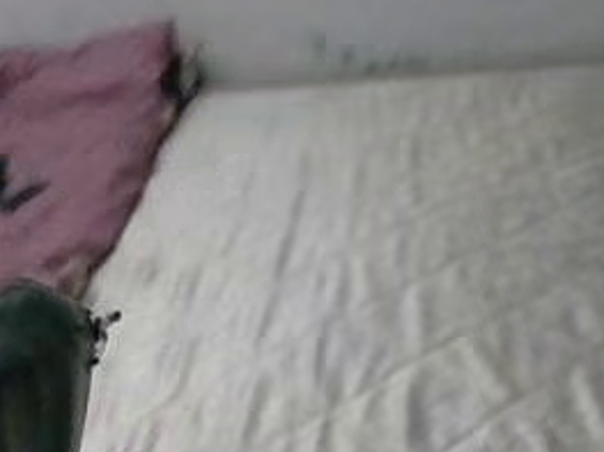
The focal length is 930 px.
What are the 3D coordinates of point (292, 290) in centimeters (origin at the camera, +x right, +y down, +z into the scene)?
(-0.7, 6.2, 88.1)

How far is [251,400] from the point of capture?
736mm

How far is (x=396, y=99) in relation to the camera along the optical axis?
132.4 cm

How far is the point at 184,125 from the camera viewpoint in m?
1.323

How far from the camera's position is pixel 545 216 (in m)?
0.954

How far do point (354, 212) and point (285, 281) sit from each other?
0.153 metres

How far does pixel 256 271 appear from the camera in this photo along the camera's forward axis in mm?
921

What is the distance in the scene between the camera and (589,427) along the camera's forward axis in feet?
2.157

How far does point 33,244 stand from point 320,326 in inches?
14.01

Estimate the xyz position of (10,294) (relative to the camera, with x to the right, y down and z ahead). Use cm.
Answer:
(-2.9, 0.7, 9.2)

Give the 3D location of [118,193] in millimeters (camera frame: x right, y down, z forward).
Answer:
(-214, -37, 1101)

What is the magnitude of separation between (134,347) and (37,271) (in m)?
0.165

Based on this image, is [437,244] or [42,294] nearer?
[42,294]

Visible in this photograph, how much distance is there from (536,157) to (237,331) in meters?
0.461

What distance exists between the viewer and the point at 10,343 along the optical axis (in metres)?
0.082

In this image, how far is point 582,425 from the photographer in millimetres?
661

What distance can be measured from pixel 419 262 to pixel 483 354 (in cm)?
16.6

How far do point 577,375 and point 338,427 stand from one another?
0.194m

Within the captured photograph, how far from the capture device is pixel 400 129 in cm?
122.4

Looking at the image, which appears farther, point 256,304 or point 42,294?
point 256,304
